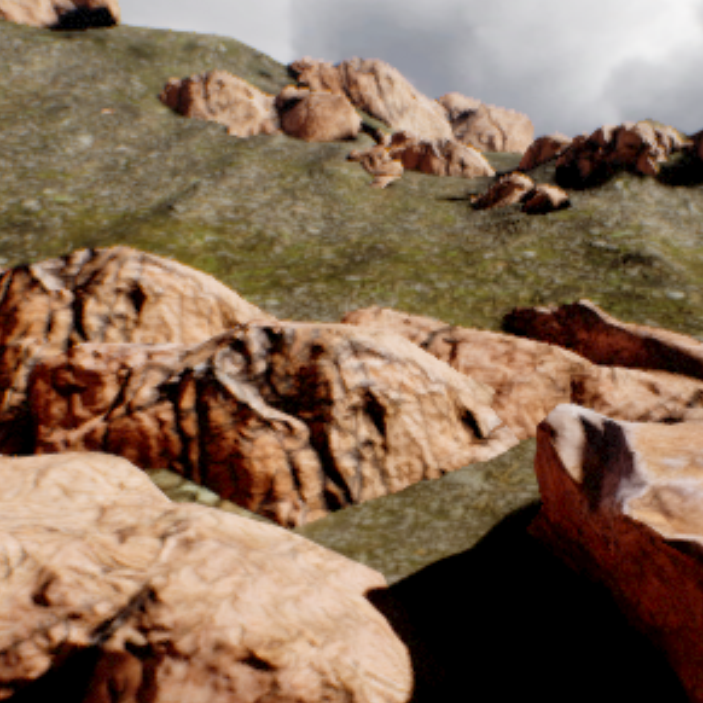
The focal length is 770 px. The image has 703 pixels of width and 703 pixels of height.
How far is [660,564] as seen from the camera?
14.9m

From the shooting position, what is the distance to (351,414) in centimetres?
3125

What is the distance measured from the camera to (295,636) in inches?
762

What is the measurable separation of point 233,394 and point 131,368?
5.23 metres

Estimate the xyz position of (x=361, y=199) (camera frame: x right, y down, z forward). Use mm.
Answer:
(1614, -14971, 81363)

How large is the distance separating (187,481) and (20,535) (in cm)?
789

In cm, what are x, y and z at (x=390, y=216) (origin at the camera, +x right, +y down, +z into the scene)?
(424, -1267, 7672)

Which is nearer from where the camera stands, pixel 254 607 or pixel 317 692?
pixel 317 692

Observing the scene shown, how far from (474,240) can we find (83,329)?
36316 mm

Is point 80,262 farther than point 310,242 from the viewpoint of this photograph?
No

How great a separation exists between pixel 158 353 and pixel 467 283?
28347mm

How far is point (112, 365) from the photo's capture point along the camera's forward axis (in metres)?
35.0

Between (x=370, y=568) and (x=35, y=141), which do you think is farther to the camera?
(x=35, y=141)

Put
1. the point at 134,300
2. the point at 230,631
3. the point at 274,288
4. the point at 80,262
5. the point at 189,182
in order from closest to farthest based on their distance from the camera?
1. the point at 230,631
2. the point at 134,300
3. the point at 80,262
4. the point at 274,288
5. the point at 189,182

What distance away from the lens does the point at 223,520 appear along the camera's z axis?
979 inches

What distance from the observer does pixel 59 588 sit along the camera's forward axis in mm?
20889

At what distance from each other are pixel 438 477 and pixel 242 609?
13263 millimetres

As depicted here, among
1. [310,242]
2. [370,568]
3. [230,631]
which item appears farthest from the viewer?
[310,242]

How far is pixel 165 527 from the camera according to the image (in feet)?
78.8

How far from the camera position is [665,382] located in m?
35.1

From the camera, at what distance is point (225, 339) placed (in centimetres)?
3431

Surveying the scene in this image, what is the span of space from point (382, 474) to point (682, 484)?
15683 mm

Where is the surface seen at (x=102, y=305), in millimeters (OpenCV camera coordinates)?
(-11881, -1996, 42075)
